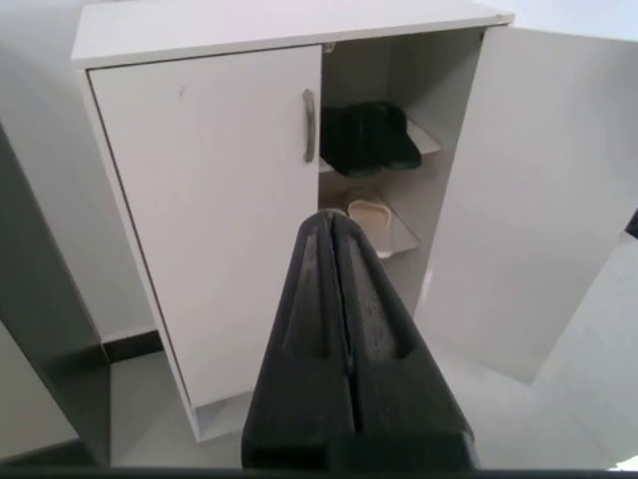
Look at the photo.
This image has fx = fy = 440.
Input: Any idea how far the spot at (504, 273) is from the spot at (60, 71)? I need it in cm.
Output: ~72.7 centimeters
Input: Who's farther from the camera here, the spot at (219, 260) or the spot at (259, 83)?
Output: the spot at (219, 260)
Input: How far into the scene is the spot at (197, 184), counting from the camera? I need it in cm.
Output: ~49.1 centimeters
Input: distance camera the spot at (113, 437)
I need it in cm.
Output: ~81.1 centimeters
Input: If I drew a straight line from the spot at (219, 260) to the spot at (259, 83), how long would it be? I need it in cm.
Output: ~23.4 centimeters
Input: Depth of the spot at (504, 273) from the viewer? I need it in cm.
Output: ~68.8 centimeters
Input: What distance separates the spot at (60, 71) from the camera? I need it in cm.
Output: ~59.8 centimeters
